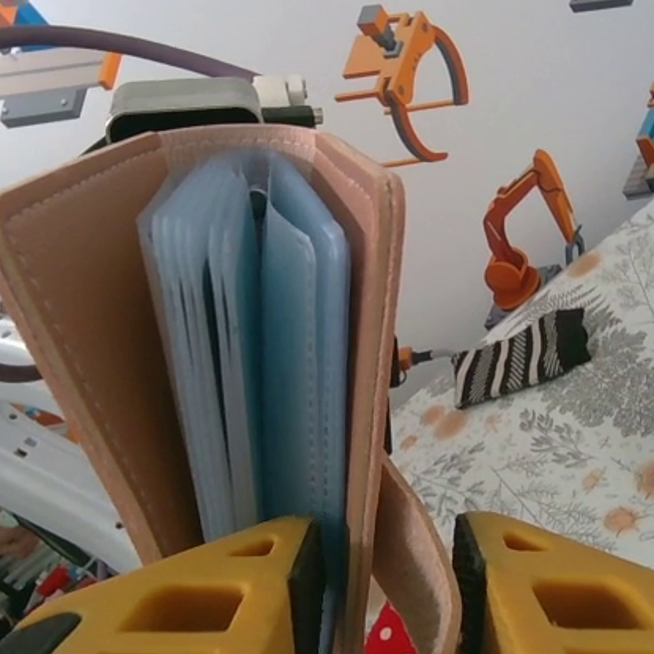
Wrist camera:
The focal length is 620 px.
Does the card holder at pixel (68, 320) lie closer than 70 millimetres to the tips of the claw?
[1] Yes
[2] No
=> 1
